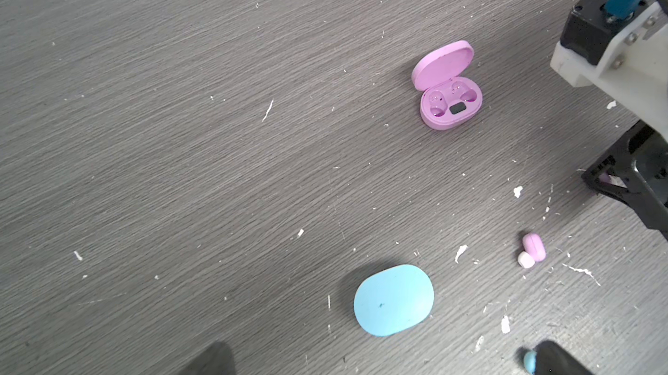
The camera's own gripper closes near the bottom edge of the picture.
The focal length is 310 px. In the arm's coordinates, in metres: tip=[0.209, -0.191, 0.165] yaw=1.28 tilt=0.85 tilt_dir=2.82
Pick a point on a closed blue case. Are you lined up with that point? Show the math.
Closed blue case: pixel (393, 300)
Going straight down, the gripper lands at: (372, 337)
Gap right in the image ≈ 0.015 m
Gap up in the image ≈ 0.023 m
Image right, in the arm's axes = (cos(yaw), sin(yaw)) = (cos(1.28), sin(1.28)) = (0.287, 0.958)
Image up, in the arm's axes = (-sin(yaw), cos(yaw)) = (-0.958, 0.287)
Move = gap right * image right + gap up * image up = 0.015 * (0.287, 0.958) + 0.023 * (-0.958, 0.287) = (-0.018, 0.021) m
New position = tip + move = (0.209, -0.191) + (-0.018, 0.021) = (0.191, -0.170) m
Distance to move = sqrt((-0.018)^2 + 0.021^2) = 0.028 m
Lined up (within 0.02 m)? 0.028 >= 0.02, so no
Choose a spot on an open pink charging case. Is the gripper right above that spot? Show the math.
Open pink charging case: pixel (449, 96)
Going straight down, the gripper lands at: (372, 337)
Gap right in the image ≈ 0.070 m
Gap up in the image ≈ 0.187 m
Image right, in the arm's axes = (cos(yaw), sin(yaw)) = (cos(1.28), sin(1.28)) = (0.287, 0.958)
Image up, in the arm's axes = (-sin(yaw), cos(yaw)) = (-0.958, 0.287)
Move = gap right * image right + gap up * image up = 0.070 * (0.287, 0.958) + 0.187 * (-0.958, 0.287) = (-0.159, 0.121) m
New position = tip + move = (0.209, -0.191) + (-0.159, 0.121) = (0.050, -0.070) m
Distance to move = sqrt((-0.159)^2 + 0.121^2) = 0.200 m
Lined up (within 0.02 m)? 0.200 >= 0.02, so no
